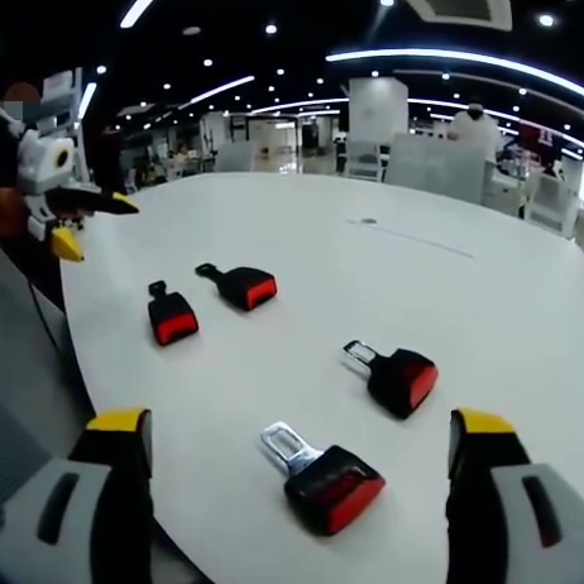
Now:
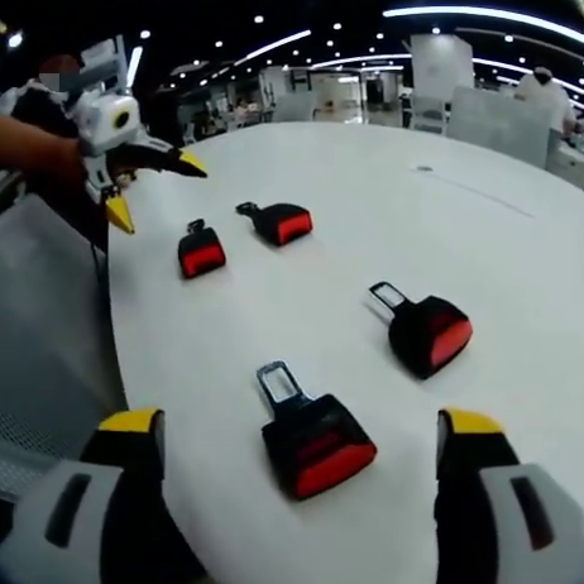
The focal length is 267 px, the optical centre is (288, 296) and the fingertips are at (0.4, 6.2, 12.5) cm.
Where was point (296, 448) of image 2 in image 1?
[320, 493]
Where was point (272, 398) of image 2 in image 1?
[282, 457]
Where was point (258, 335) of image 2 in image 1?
[249, 400]
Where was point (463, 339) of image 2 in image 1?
[431, 381]
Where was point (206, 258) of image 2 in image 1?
[181, 325]
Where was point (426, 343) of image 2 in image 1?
[405, 389]
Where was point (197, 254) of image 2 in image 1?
[171, 322]
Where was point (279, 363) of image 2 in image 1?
[281, 426]
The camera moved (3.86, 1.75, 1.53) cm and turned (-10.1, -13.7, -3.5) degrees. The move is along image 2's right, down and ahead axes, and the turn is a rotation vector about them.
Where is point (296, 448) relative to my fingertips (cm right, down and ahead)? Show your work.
In image 1: (320, 493)
Lens distortion: noticeable, but triangulation still works here
Corrected for the turn = (320, 493) rotated by (10.1, 13.7, 3.5) degrees = (370, 439)
Disparity in x = 370 - 296 = 74 px
Pixels from centre = 370 - 288 = 82 px
Depth = (focal length · move right - pixels from centre · move ahead) / disparity = (267 · 3.86 - 82 · 1.53) / 74 = (1030.62 - 125.46) / 74 = 905.16 / 74 = 12.2 cm
Right of the camera ≈ 0.4 cm
Down from the camera ≈ 7.9 cm
From the fingertips = (right, down, depth) - fingertips = (0.4, 7.9, 12.2) - (0.4, 6.2, 12.5) = (0.0, 1.7, -0.3) cm
Would the fingertips close on that exact spot? maybe
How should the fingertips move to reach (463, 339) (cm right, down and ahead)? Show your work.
In image 1: (431, 381)
Lens distortion: noticeable, but triangulation still works here
Corrected for the turn = (431, 381) rotated by (10.1, 13.7, 3.5) degrees = (512, 353)
Disparity in x = 512 - 463 = 49 px
Pixels from centre = 512 - 288 = 224 px
Depth = (focal length · move right - pixels from centre · move ahead) / disparity = (267 · 3.86 - 224 · 1.53) / 49 = (1030.62 - 342.72) / 49 = 687.9 / 49 = 14.0 cm
Right of the camera ≈ 10.9 cm
Down from the camera ≈ 2.7 cm
From the fingertips = (right, down, depth) - fingertips = (10.9, 2.7, 14.0) - (0.4, 6.2, 12.5) = (10.5, -3.5, 1.5) cm
Would the fingertips close on that exact spot? no
